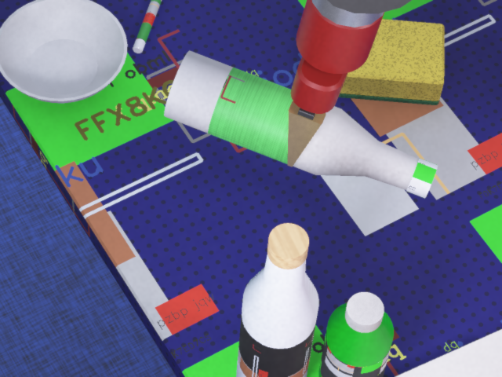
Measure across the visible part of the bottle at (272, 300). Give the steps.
Real size ~ 5.8 cm
Endpoints: (243, 298), (317, 304)
Apparent size = sqrt((317 - 243)**2 + (304 - 298)**2) = 74 px
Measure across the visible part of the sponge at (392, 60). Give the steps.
Real size ~ 7.8 cm
Endpoints: (390, 100), (396, 21)
Apparent size = sqrt((396 - 390)**2 + (100 - 21)**2) = 79 px
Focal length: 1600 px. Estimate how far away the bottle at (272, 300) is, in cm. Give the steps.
Depth = focal length * real size / apparent size = 1600 * 5.8 / 74 = 125.4 cm
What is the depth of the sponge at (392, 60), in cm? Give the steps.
Depth = focal length * real size / apparent size = 1600 * 7.8 / 79 = 158.0 cm
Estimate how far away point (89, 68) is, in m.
1.537
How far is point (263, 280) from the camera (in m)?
1.225
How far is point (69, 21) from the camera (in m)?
1.554
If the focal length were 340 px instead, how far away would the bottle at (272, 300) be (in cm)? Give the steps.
Depth = focal length * real size / apparent size = 340 * 5.8 / 74 = 26.6 cm
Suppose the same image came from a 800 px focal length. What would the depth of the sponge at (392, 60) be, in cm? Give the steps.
Depth = focal length * real size / apparent size = 800 * 7.8 / 79 = 79.0 cm
